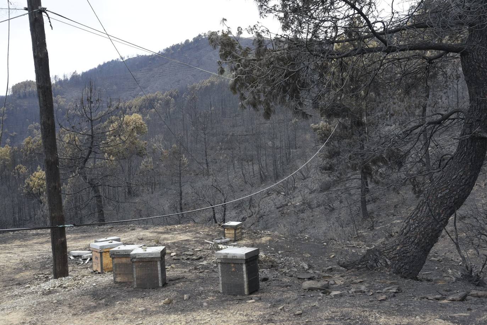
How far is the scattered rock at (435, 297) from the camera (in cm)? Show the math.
Edge pixels: (425, 297), (444, 297)
Physical size ~ 22.8 cm
Apparent size = 444 - 425 = 19 px
Focal length ~ 360 px
Distance from the camera = focal length * physical size / apparent size = 360 * 22.8 / 19 = 432.0 cm
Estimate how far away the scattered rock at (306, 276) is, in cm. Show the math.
Edge pixels: (296, 276), (315, 276)
Physical size ~ 31.9 cm
Apparent size = 315 - 296 = 19 px
Distance from the camera = focal length * physical size / apparent size = 360 * 31.9 / 19 = 604.4 cm
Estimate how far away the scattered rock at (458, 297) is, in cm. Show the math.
Edge pixels: (448, 297), (467, 296)
Physical size ~ 22.8 cm
Apparent size = sqrt((467 - 448)**2 + (297 - 296)**2) = 19 px
Distance from the camera = focal length * physical size / apparent size = 360 * 22.8 / 19 = 432.0 cm
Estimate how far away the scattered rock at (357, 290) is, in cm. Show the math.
Edge pixels: (350, 290), (368, 289)
Physical size ~ 23.6 cm
Apparent size = sqrt((368 - 350)**2 + (290 - 289)**2) = 18 px
Distance from the camera = focal length * physical size / apparent size = 360 * 23.6 / 18 = 472.0 cm
